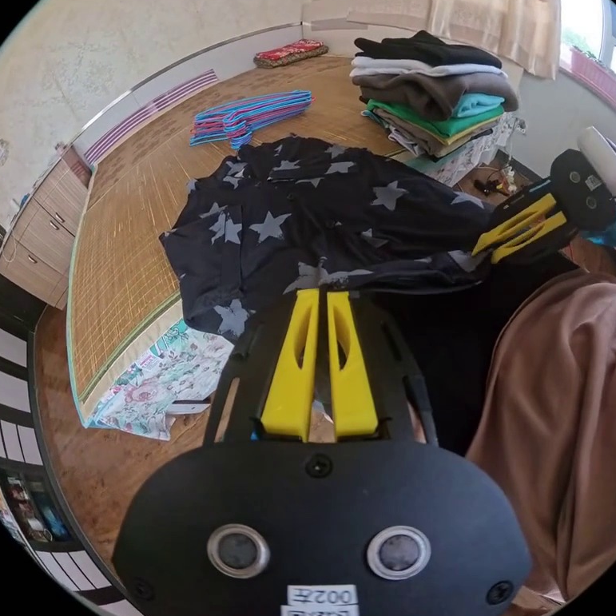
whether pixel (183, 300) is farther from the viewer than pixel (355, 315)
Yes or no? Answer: yes
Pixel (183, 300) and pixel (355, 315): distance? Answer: ~38.5 cm
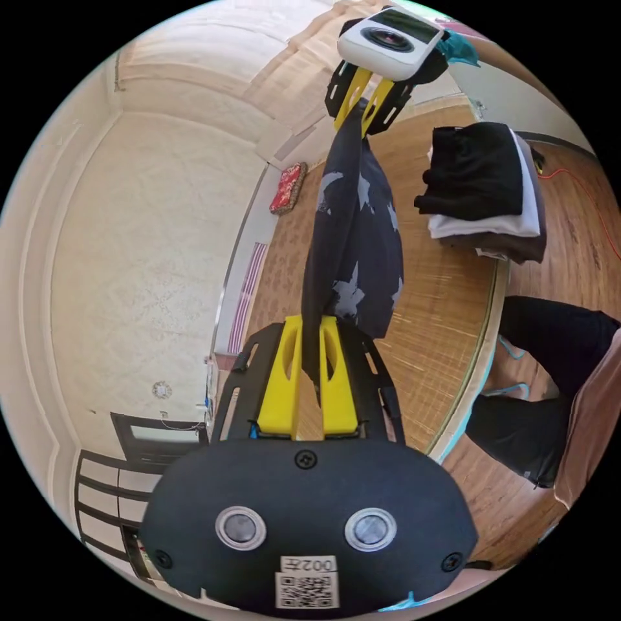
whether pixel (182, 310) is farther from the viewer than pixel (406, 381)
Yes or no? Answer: yes
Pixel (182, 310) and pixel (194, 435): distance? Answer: ~185.3 cm
